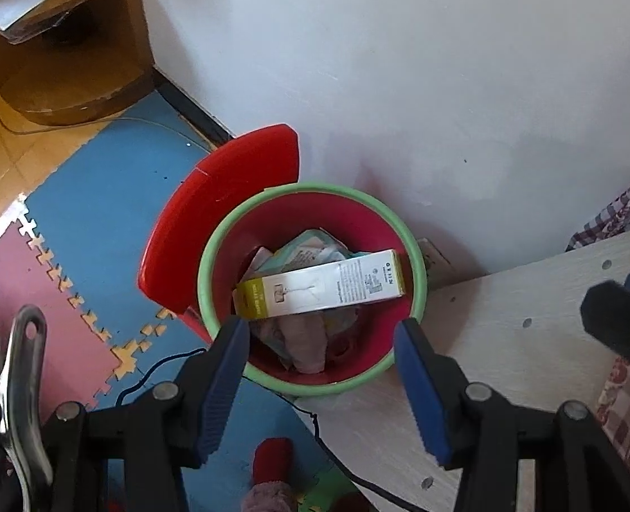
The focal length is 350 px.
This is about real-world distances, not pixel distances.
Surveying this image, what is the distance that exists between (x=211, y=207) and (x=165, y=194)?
51.6 centimetres

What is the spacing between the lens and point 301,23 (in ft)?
1.23

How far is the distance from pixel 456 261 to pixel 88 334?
85.6 cm

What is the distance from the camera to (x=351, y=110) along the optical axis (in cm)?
45.4

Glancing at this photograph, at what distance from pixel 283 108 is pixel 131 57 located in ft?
1.91

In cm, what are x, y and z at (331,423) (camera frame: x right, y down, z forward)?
(2.6, 28.2, 53.2)

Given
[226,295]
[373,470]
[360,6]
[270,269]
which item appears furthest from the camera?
[270,269]

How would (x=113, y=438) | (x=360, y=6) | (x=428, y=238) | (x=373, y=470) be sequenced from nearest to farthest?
(x=113, y=438), (x=360, y=6), (x=373, y=470), (x=428, y=238)

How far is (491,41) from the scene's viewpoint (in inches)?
9.54

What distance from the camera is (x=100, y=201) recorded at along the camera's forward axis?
0.79m

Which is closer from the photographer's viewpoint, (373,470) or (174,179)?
(373,470)

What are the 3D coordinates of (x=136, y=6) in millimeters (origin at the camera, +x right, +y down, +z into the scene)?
(-406, -551, 544)

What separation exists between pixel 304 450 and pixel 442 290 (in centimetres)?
55.9

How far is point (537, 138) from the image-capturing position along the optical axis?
286mm

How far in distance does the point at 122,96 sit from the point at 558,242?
105.3cm

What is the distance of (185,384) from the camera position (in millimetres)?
83

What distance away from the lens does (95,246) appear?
767 mm

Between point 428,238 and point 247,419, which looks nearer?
point 428,238

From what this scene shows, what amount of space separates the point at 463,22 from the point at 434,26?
0.03 metres

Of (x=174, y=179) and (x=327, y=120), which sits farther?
(x=174, y=179)

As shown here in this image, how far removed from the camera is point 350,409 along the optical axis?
1.709 feet

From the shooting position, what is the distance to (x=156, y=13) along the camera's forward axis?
1.832 feet

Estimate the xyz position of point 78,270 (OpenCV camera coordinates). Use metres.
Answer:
(-0.614, 0.048, 0.744)
